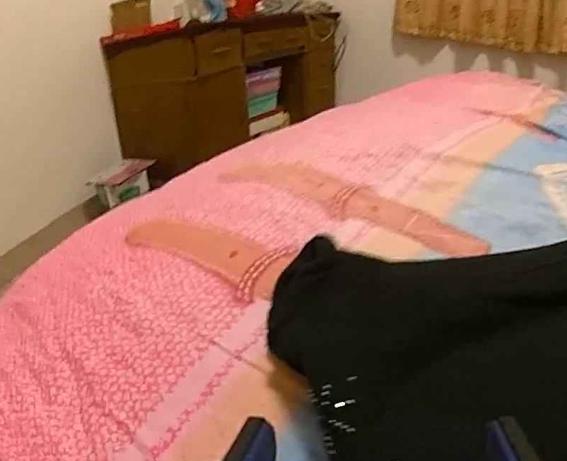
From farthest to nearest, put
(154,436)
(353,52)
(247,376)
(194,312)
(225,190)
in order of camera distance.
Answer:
(353,52) > (225,190) > (194,312) > (247,376) > (154,436)

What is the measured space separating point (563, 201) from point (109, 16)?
2.04 metres

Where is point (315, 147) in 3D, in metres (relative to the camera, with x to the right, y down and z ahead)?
(0.033, -0.091, 0.473)

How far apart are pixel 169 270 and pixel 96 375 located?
0.10 metres

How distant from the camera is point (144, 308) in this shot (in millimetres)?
283

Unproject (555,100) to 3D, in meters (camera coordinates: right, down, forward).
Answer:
(0.666, -0.369, 0.924)

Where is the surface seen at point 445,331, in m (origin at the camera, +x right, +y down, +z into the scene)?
(0.083, 0.051, 0.206)

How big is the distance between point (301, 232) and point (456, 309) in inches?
6.00

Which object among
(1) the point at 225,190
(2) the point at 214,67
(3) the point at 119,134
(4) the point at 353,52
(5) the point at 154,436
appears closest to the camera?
(5) the point at 154,436

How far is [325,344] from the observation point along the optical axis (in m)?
0.19

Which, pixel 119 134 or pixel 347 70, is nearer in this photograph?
pixel 119 134

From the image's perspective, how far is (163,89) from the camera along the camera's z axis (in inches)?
67.13

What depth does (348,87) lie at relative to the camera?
2518mm

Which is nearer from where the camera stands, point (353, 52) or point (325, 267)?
point (325, 267)

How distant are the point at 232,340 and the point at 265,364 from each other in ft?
0.09

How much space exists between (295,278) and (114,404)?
0.424 feet

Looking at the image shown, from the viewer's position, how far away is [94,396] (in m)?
0.23

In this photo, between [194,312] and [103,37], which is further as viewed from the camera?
[103,37]

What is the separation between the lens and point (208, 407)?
0.22 m

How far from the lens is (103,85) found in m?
1.86

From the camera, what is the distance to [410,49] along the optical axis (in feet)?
7.22

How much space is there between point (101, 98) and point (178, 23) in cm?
53.5

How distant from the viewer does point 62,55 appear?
1643 mm
